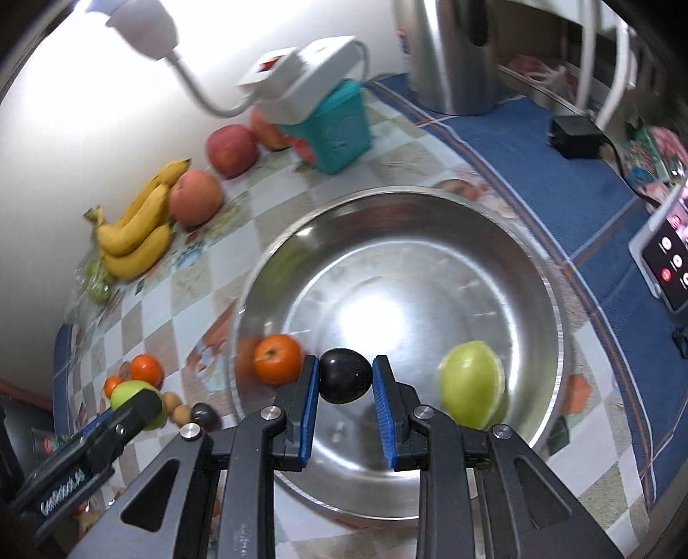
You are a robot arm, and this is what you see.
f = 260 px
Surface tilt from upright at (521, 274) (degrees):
31
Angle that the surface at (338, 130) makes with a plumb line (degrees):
5
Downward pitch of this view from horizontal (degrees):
60
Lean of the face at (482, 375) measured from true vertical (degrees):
80
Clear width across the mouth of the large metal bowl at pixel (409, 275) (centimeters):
21.7
